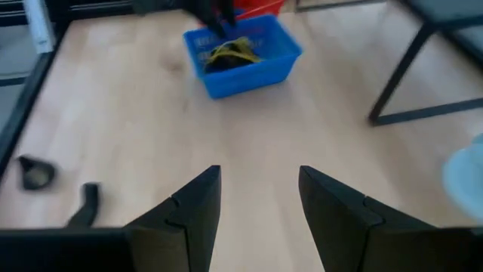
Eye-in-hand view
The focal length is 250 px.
The tool-frame vertical offset from the gripper line to the blue basket at x=275, y=47 comes out to 4.8 centimeters up.
Taken left-right from the claw, the blue basket at x=275, y=47 is located 4.7 centimeters right.
The blue basket at x=275, y=47 lies ahead of the gripper tips, along the gripper axis, by 33.9 centimeters.
